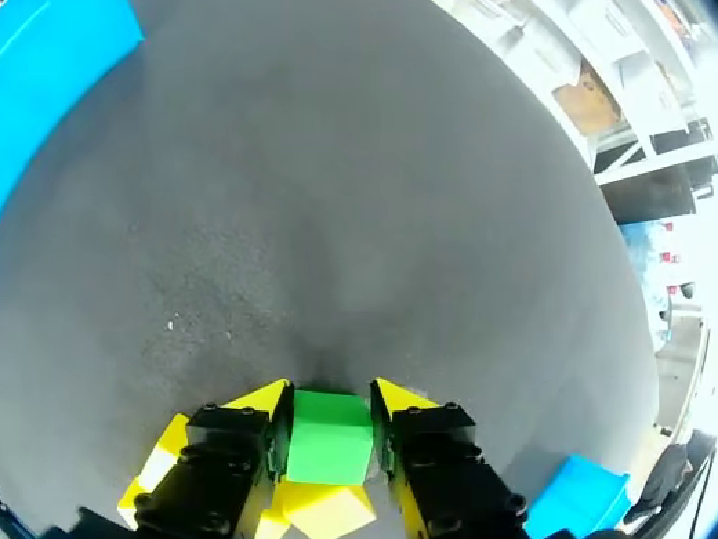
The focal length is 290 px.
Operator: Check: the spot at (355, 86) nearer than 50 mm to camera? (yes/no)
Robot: No
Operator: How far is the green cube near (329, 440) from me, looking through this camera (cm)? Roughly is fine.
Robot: About 9 cm
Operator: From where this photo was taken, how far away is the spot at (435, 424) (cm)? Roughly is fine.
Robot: About 7 cm
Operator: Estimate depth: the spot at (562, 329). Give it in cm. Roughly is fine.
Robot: About 14 cm
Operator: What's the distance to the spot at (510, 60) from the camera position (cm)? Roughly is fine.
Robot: About 15 cm
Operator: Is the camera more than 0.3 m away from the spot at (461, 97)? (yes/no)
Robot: No
